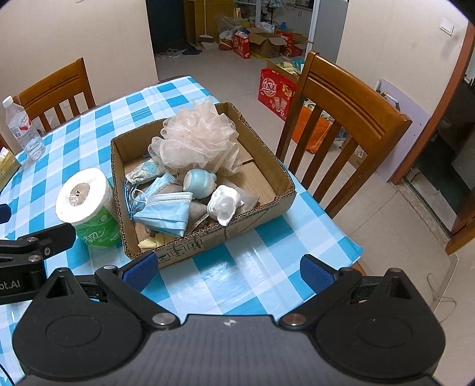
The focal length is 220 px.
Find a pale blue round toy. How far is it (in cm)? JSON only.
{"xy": [197, 180], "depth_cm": 31.9}
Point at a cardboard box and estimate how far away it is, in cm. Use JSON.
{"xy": [267, 177], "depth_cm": 37.9}
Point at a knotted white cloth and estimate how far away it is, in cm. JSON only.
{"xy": [223, 204], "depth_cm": 27.8}
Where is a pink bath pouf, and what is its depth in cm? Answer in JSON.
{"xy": [192, 140], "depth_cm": 30.8}
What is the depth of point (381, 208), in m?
1.238
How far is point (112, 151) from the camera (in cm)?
34.6
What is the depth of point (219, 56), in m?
2.588
